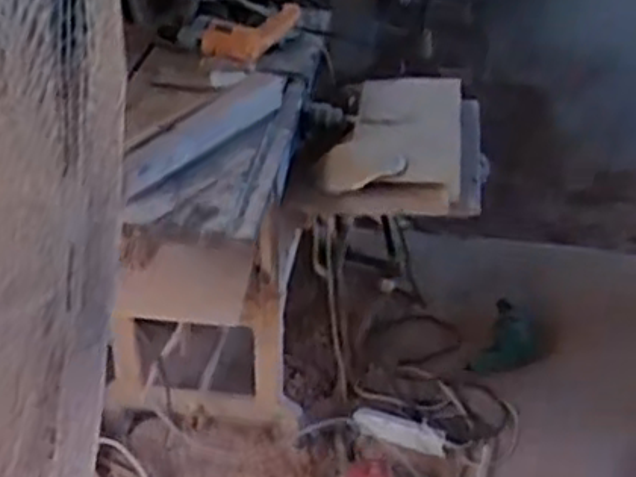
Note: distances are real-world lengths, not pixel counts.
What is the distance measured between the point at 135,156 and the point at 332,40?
24.21 inches

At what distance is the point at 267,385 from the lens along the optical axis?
1.907 metres

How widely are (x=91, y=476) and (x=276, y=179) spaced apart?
74.8 centimetres

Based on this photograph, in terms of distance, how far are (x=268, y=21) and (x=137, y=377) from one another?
2.275 ft

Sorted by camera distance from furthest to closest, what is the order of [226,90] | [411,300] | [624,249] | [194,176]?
[624,249] > [411,300] > [226,90] > [194,176]

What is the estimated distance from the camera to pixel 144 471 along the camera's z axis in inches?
74.18

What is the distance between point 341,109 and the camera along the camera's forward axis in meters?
1.679

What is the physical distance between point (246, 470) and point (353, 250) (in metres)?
0.574

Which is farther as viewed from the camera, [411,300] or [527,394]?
[411,300]

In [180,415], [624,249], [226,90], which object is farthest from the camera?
[624,249]

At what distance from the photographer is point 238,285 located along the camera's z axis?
164.6 centimetres

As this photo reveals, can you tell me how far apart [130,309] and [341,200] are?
1.267ft

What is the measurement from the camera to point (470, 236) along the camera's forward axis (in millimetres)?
2424

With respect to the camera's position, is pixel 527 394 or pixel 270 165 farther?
pixel 527 394

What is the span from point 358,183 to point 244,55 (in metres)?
0.332

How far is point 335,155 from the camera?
1601mm

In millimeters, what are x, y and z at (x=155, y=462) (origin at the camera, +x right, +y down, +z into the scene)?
(-314, 432, 1886)

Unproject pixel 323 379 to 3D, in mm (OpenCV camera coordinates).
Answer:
(12, 307, 2135)

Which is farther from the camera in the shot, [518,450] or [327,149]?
[518,450]

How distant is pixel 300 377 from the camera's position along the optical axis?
2.120 metres

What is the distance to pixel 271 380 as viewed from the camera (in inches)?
75.25

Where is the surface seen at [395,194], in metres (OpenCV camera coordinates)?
(0.124, -0.070, 1.555)

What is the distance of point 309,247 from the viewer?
2135mm
